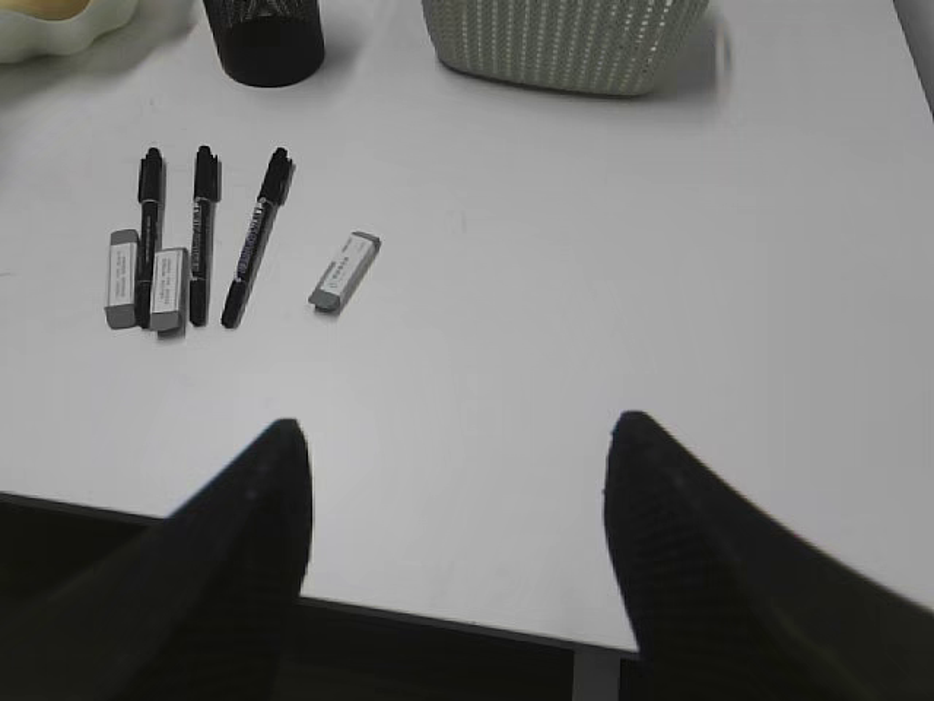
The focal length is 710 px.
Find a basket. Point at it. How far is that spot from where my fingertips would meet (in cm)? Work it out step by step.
Where the fingertips would meet: pixel (463, 473), depth ≈ 12.1 cm
Basket: pixel (569, 35), depth ≈ 46.9 cm
Forward = object depth − fingertip depth = 46.9 − 12.1 = 34.8 cm
Right of the fingertips ≈ 6.6 cm
Down from the fingertips ≈ -21.3 cm
Straight-line distance = √(forward² + right² + down²) = √(34.8² + 6.6² + (-21.3)²) = 41.3 cm
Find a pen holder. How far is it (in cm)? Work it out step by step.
Location: (266, 35)
Opposite edges: (215, 43), (323, 43)
Size in the image = 323 − 215 = 108 px
Physical size ≈ 7.3 cm
Distance = focal length × physical size ÷ size in the image = 710 × 7.3 ÷ 108 = 48.0 cm
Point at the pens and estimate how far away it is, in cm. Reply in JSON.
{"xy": [199, 235], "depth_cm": 42.2}
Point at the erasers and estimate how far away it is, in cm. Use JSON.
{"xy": [346, 272], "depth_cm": 40.5}
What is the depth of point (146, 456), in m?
0.35
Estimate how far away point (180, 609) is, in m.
0.07
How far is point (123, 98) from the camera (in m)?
0.50
